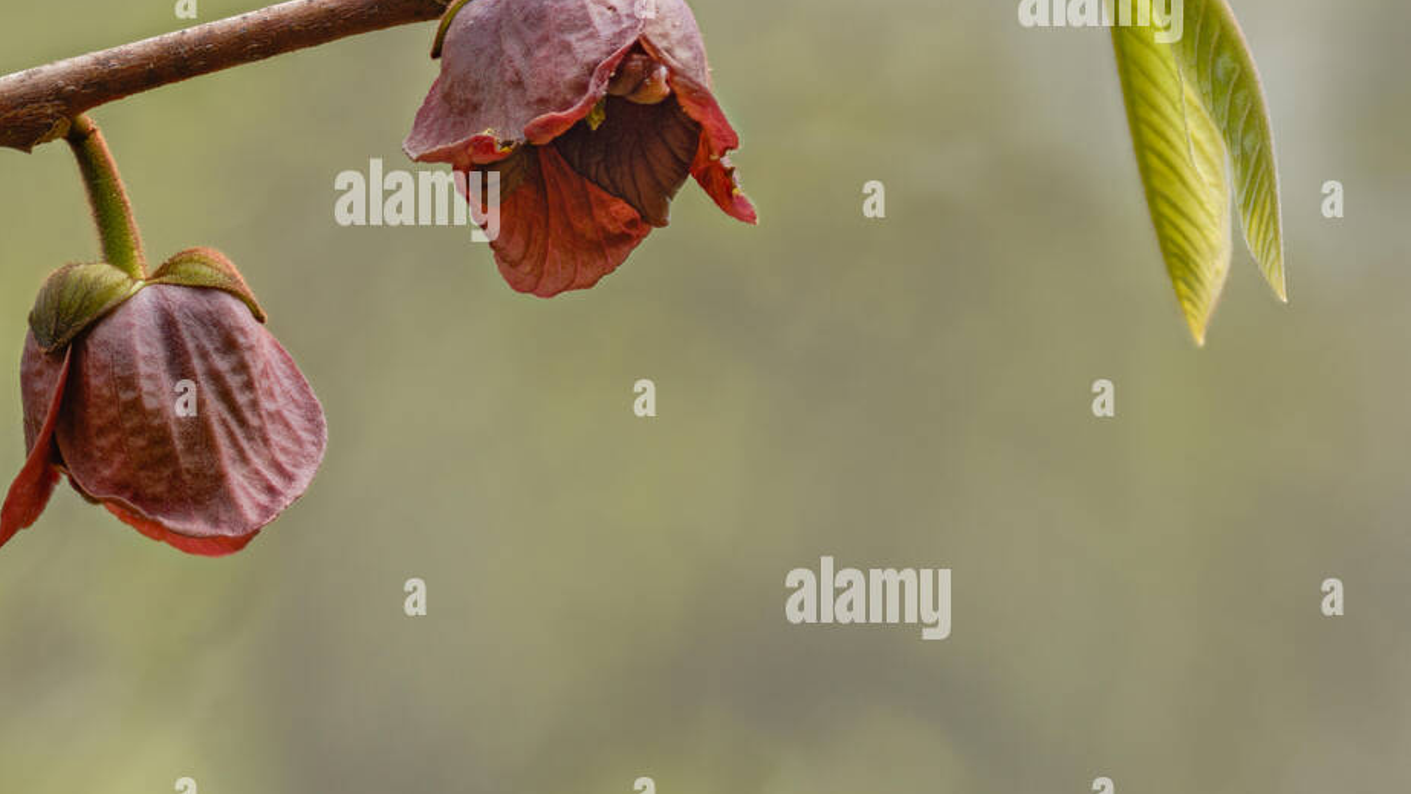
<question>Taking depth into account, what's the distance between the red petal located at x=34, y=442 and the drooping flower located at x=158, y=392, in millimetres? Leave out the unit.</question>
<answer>14</answer>
